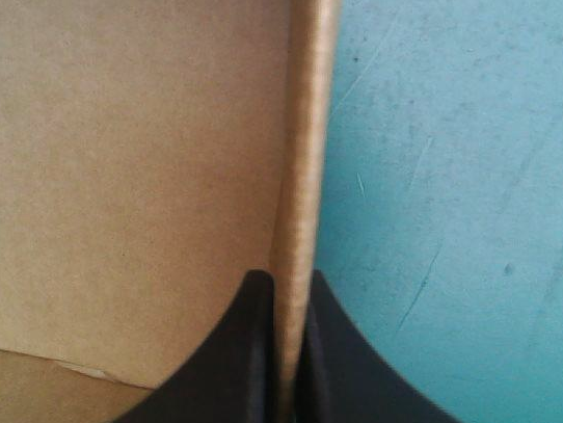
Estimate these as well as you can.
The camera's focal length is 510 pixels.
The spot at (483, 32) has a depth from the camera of 21.8 centimetres.
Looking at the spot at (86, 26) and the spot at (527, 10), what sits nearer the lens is the spot at (86, 26).
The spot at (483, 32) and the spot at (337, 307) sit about 16.9 centimetres from each other.
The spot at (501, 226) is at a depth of 23.0 centimetres.
